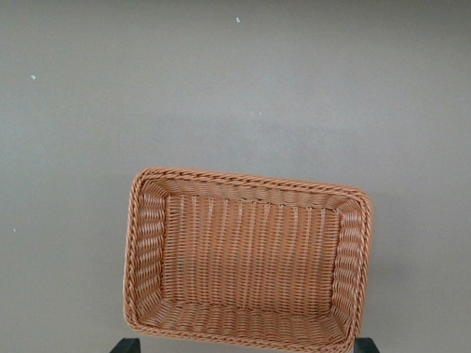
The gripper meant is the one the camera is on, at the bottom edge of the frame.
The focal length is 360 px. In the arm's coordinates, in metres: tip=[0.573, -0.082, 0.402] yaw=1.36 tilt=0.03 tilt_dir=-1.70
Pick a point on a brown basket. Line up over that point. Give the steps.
Brown basket: pixel (240, 259)
Spot straight below the gripper: (271, 226)
Offset right in the picture ≈ -0.050 m
Offset up in the picture ≈ -0.053 m
Picture right, in the arm's axes = (cos(yaw), sin(yaw)) = (cos(1.36), sin(1.36)) = (0.209, 0.978)
Picture up, in the arm's axes = (-sin(yaw), cos(yaw)) = (-0.978, 0.209)
Move = offset right * picture right + offset up * picture up = -0.050 * (0.209, 0.978) + (-0.053) * (-0.978, 0.209) = (0.041, -0.060) m
Target = tip + move = (0.573, -0.082) + (0.041, -0.060) = (0.614, -0.142) m
Distance to move = sqrt(0.041^2 + (-0.060)^2) = 0.073 m
Lined up before moving (within 0.02 m)? 0.073 >= 0.02, so no
